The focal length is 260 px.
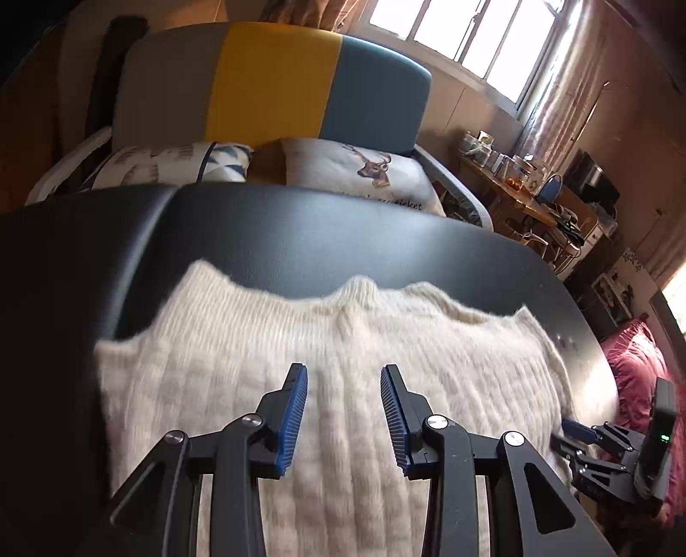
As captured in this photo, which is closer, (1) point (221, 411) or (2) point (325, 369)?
(1) point (221, 411)

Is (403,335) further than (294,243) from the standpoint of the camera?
No

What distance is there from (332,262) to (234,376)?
0.605ft

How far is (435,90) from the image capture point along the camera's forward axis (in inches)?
35.91

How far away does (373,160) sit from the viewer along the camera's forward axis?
72.5cm

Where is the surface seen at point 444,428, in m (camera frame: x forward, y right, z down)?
(0.073, 0.033, 0.041)

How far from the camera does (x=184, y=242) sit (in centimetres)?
25.9

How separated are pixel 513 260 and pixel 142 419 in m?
0.64

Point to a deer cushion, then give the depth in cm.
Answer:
(364, 171), 69.5 cm

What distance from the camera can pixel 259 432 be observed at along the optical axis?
74mm

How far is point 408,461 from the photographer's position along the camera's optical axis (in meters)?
0.07

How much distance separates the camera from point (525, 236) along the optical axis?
1038 millimetres

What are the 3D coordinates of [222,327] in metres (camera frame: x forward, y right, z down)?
(0.175, -0.084, 0.018)

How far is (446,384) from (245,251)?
0.24 meters

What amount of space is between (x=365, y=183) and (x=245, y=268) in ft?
1.80

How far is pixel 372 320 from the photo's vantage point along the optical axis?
22.2cm

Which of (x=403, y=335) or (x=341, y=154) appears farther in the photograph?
(x=341, y=154)

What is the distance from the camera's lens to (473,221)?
2.176ft
